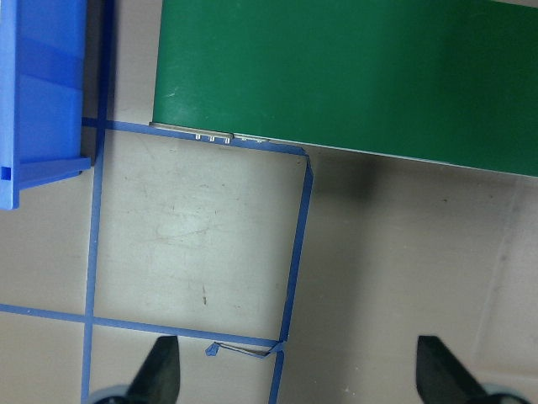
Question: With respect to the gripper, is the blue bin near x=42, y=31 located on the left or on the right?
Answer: left

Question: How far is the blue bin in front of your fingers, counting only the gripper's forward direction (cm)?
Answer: ~19.9 cm

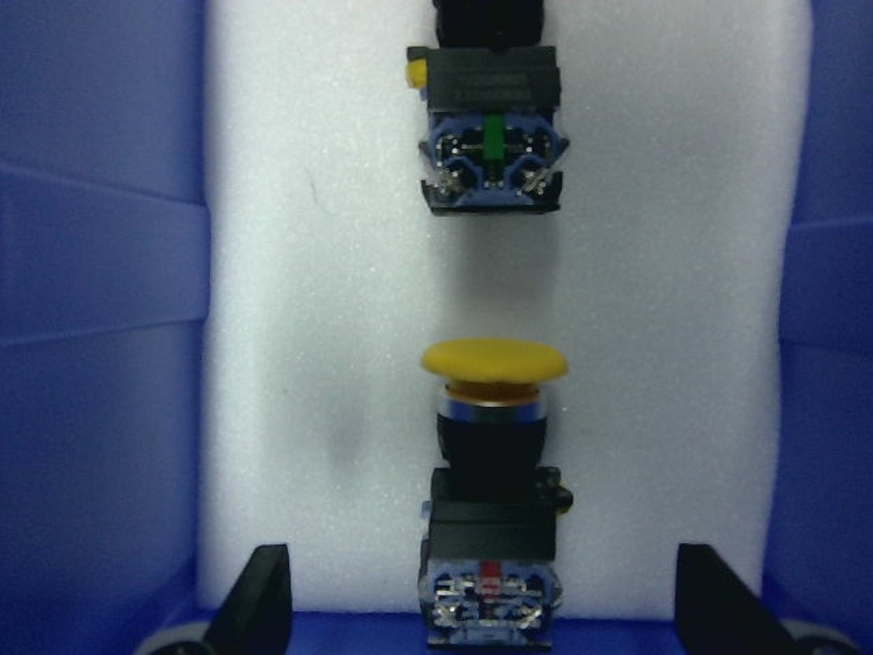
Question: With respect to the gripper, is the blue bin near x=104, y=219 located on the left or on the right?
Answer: left

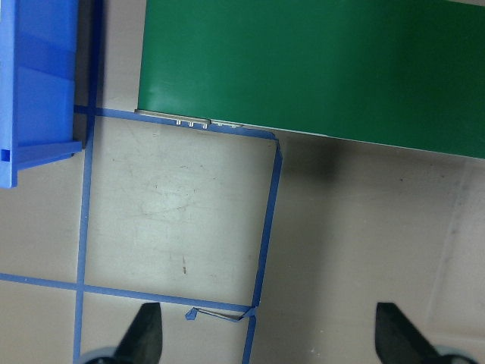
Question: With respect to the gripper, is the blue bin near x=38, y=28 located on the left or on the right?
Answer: left

